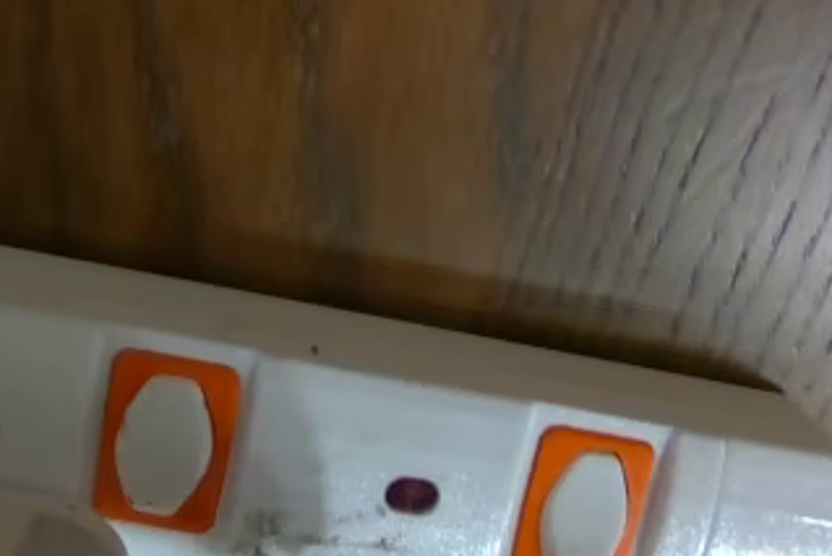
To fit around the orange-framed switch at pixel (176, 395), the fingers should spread 1.6 centimeters.
